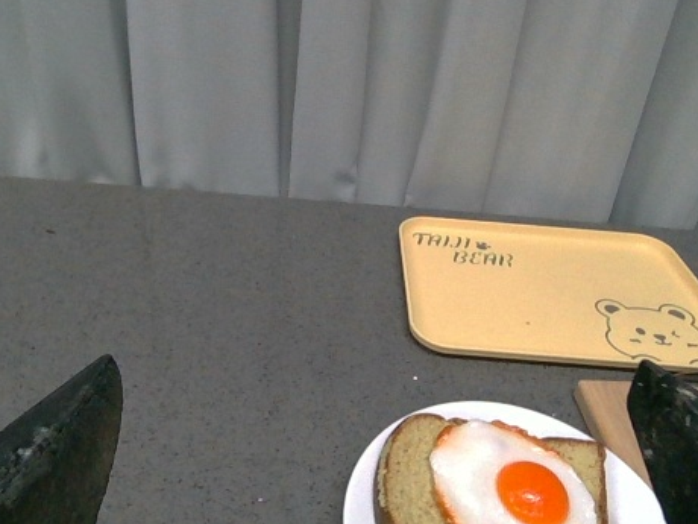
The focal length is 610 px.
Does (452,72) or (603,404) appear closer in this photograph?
(603,404)

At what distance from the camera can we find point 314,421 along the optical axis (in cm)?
44.7

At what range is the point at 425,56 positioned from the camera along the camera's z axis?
0.656 metres

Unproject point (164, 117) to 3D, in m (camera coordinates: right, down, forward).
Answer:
(-0.215, -0.168, 0.695)

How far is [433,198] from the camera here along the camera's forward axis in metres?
0.742

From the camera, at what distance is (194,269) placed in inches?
23.72

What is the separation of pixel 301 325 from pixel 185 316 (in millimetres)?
104

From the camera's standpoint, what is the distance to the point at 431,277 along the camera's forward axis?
2.054 ft

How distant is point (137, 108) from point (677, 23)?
1.967 ft

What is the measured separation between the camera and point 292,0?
0.637 meters

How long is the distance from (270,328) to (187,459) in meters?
0.155

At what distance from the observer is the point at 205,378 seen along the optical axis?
47.5 centimetres

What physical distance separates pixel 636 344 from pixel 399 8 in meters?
0.400

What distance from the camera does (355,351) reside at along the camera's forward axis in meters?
0.520

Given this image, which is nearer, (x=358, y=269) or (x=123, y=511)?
(x=123, y=511)

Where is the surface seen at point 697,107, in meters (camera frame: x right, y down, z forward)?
(0.387, -0.173, 0.694)

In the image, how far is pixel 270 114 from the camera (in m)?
0.692

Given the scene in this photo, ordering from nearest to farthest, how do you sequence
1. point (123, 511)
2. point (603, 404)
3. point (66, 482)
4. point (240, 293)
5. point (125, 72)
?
point (66, 482) < point (123, 511) < point (603, 404) < point (240, 293) < point (125, 72)

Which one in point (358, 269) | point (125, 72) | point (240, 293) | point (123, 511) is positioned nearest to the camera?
point (123, 511)

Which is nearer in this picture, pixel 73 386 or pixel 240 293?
pixel 73 386

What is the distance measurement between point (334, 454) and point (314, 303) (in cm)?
18.1

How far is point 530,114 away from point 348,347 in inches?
13.93

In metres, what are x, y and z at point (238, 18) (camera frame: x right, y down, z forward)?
(-0.116, -0.255, 0.632)
